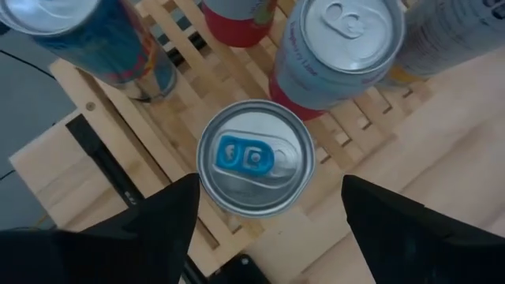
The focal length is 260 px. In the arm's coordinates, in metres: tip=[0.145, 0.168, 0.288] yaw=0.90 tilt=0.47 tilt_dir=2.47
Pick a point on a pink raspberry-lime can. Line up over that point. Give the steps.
Pink raspberry-lime can: at (342, 38)
Going straight down, the gripper lands at: (277, 189)
Gap right in the picture: about 0.037 m
Gap up in the picture: about 0.078 m
Picture right, in the arm's axes = (cos(yaw), sin(yaw)) = (cos(0.90), sin(0.90)) = (0.622, 0.783)
Picture up, in the arm's axes = (-sin(yaw), cos(yaw)) = (-0.783, 0.622)
Move = gap right * picture right + gap up * picture up = 0.037 * (0.622, 0.783) + 0.078 * (-0.783, 0.622) = (-0.038, 0.077) m
Target = tip + move = (0.145, 0.168) + (-0.038, 0.077) = (0.107, 0.245) m
Distance to move = sqrt((-0.038)^2 + 0.077^2) = 0.086 m
Lined up to begin with (within 0.02 m)? 0.086 >= 0.02, so no
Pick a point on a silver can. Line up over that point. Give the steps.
Silver can: at (255, 156)
Going straight down, the gripper lands at: (277, 189)
Gap right in the picture: about -0.010 m
Gap up in the picture: about 0.014 m
Picture right, in the arm's axes = (cos(yaw), sin(yaw)) = (cos(0.90), sin(0.90)) = (0.622, 0.783)
Picture up, in the arm's axes = (-sin(yaw), cos(yaw)) = (-0.783, 0.622)
Move = gap right * picture right + gap up * picture up = -0.010 * (0.622, 0.783) + 0.014 * (-0.783, 0.622) = (-0.017, 0.001) m
Target = tip + move = (0.145, 0.168) + (-0.017, 0.001) = (0.128, 0.169) m
Distance to move = sqrt((-0.017)^2 + 0.001^2) = 0.017 m
Lined up to begin with (within 0.02 m)? 0.017 < 0.02, so yes
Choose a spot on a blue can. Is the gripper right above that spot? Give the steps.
Blue can: at (91, 31)
Going straight down, the gripper lands at: (277, 189)
Gap right in the picture: about -0.088 m
Gap up in the picture: about 0.076 m
Picture right, in the arm's axes = (cos(yaw), sin(yaw)) = (cos(0.90), sin(0.90)) = (0.622, 0.783)
Picture up, in the arm's axes = (-sin(yaw), cos(yaw)) = (-0.783, 0.622)
Move = gap right * picture right + gap up * picture up = -0.088 * (0.622, 0.783) + 0.076 * (-0.783, 0.622) = (-0.114, -0.022) m
Target = tip + move = (0.145, 0.168) + (-0.114, -0.022) = (0.031, 0.146) m
Distance to move = sqrt((-0.114)^2 + (-0.022)^2) = 0.116 m
Lined up (within 0.02 m)? 0.116 >= 0.02, so no
